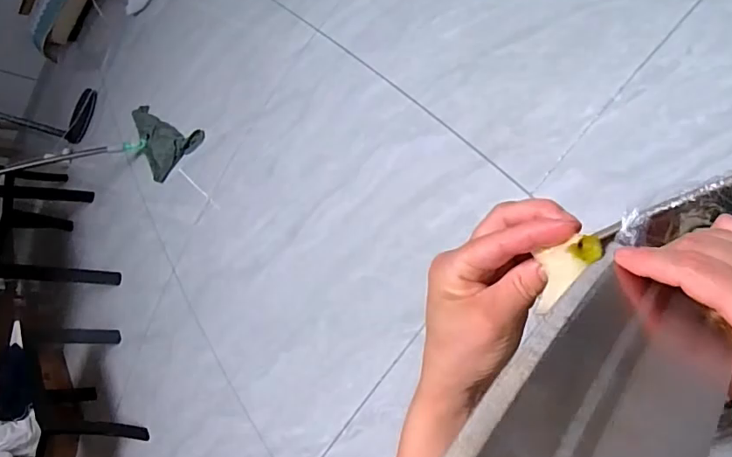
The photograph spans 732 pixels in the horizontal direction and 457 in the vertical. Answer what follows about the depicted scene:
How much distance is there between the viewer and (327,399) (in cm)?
108.1

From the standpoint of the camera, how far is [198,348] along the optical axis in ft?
4.662

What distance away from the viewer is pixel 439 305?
0.311m

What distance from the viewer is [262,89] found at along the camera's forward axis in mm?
1473

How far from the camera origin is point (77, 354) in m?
2.164

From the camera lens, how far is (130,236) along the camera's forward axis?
6.199 ft

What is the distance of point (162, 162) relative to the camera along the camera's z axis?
1768 mm

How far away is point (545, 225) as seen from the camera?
279 mm

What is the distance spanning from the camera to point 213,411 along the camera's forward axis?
132.8cm

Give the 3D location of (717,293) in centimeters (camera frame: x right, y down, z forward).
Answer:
(15.9, 2.4, 20.8)

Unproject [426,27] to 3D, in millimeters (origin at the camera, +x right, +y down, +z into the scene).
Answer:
(110, -444, 1131)
